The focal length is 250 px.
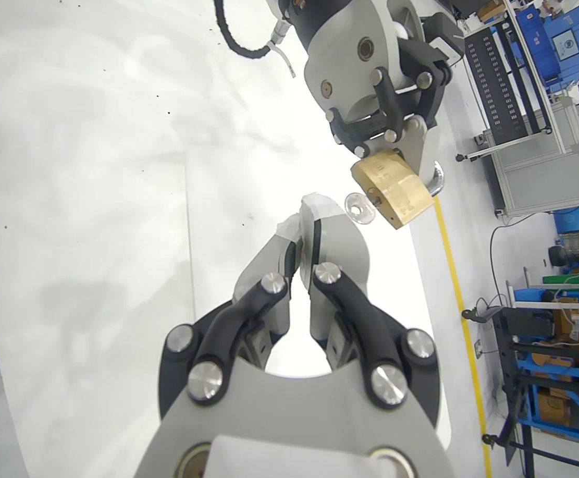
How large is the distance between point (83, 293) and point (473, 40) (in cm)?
321.2

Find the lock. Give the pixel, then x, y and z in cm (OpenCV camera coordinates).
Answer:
(392, 188), at (6.1, -3.0, 14.2)

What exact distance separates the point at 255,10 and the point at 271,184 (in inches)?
11.80

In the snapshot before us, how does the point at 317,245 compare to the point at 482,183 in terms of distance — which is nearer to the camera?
the point at 317,245

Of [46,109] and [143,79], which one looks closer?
[46,109]

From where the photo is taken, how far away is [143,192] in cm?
25.5

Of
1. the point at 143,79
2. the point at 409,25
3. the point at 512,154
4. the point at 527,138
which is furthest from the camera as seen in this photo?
the point at 512,154

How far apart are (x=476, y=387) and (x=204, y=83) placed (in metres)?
2.603

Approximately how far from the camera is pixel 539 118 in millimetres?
1936

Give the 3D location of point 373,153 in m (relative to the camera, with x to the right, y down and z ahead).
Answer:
(0.059, -0.059, 0.163)

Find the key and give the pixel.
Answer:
(358, 208)

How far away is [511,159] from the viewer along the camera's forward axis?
2.441 metres

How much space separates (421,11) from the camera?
2.497 metres

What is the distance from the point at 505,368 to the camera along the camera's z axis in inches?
75.50

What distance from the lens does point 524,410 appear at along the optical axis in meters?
2.051

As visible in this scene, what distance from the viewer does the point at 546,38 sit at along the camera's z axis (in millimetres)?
1602

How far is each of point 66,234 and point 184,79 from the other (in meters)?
0.223

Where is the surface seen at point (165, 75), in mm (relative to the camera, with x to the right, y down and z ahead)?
(-151, -200, 274)

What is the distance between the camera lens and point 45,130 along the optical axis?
0.700 ft
